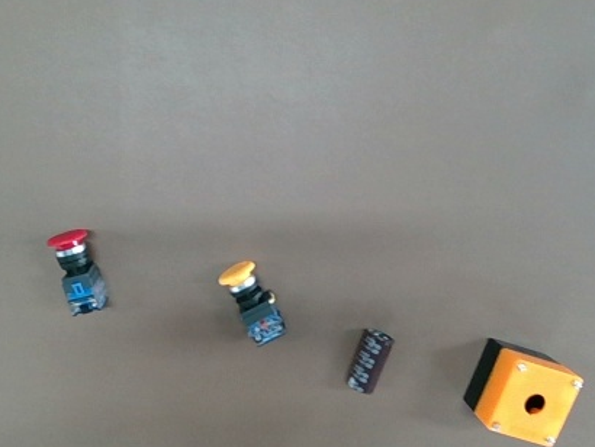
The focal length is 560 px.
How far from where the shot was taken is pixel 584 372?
620 millimetres

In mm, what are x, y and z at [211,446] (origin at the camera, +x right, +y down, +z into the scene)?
(-94, 243, 590)

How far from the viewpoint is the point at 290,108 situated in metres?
0.545

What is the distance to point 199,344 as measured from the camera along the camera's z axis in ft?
1.875

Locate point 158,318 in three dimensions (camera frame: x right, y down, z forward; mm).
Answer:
(-143, 98, 563)

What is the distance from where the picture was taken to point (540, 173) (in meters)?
0.581

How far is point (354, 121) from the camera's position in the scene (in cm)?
55.3

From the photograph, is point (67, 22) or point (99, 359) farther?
point (99, 359)

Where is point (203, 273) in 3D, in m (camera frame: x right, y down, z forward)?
(-0.095, 0.051, 0.561)

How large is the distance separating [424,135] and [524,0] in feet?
0.492

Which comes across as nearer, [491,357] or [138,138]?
[138,138]

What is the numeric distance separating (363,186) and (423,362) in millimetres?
199

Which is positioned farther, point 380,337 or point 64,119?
point 380,337

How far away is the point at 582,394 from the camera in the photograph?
0.624 metres

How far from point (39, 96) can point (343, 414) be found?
44.5cm

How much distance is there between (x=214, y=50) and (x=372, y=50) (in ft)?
0.485

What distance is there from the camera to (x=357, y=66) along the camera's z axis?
54.6cm

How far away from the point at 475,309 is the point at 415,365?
8.4 centimetres

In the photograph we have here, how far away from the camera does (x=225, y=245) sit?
0.559 m

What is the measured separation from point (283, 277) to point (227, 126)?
0.522ft

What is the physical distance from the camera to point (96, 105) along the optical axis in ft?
1.723
